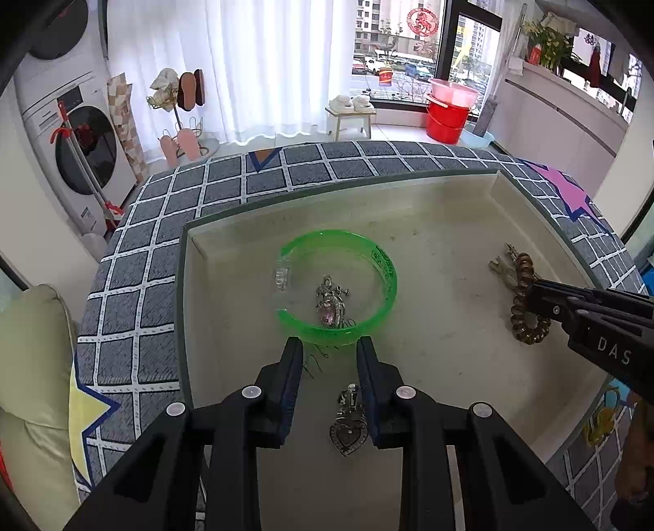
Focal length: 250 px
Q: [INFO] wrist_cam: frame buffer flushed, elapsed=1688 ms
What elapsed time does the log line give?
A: 1688 ms
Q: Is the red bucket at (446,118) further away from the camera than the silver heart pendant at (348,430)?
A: Yes.
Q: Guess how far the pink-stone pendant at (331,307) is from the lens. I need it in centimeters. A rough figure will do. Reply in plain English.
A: Maybe 14 cm.
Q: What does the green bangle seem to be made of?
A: It seems to be made of translucent plastic or glass.
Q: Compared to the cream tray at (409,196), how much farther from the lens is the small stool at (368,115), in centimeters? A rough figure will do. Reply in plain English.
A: It's 117 cm farther away.
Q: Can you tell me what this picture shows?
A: Black gripper jaws reach over a pale tray holding a few pieces of jewellery, in a bright room with a washing machine and large windows.
